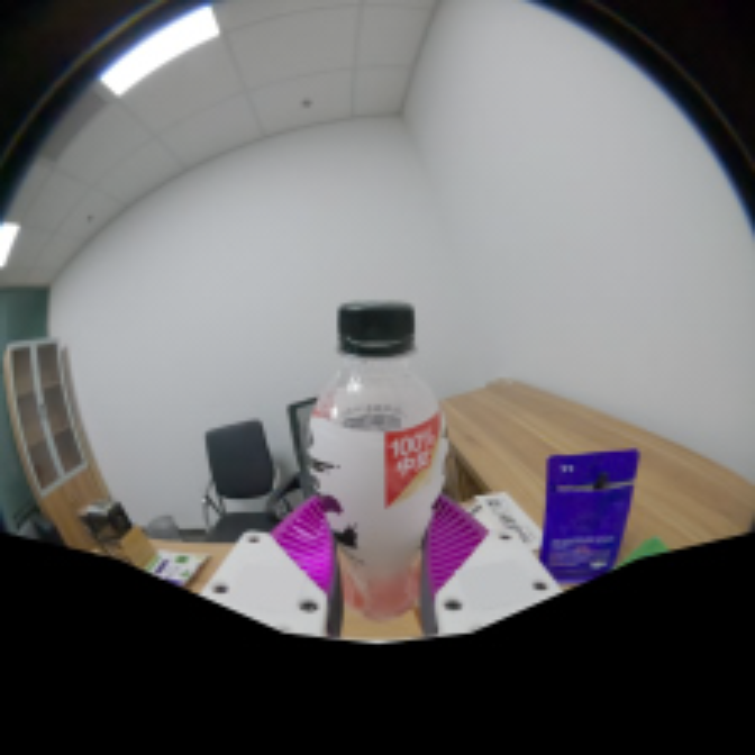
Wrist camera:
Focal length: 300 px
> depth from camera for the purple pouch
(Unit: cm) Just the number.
24.9
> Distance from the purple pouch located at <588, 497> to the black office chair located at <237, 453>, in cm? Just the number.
145.0
